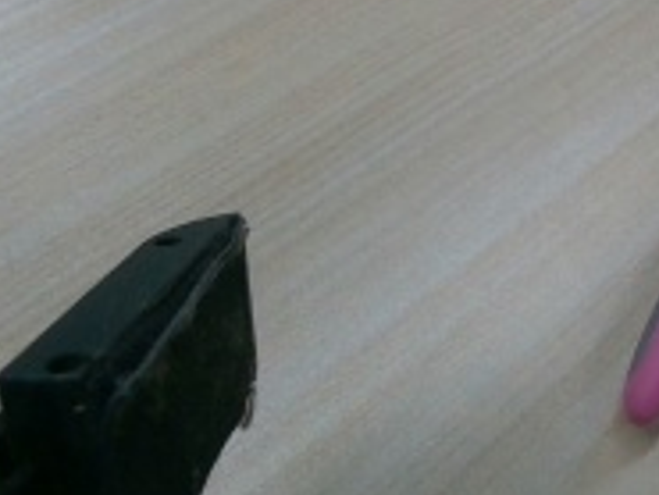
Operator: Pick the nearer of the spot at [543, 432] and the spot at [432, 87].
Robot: spot at [543, 432]
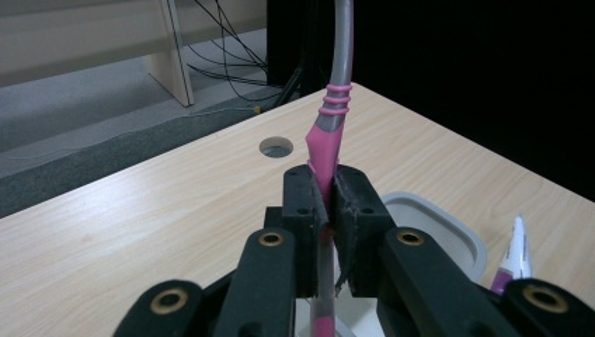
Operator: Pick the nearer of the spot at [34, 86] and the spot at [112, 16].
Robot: spot at [112, 16]
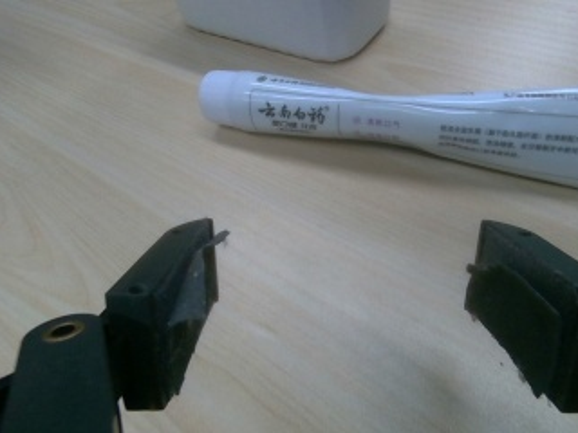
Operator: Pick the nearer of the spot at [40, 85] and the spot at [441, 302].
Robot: spot at [441, 302]
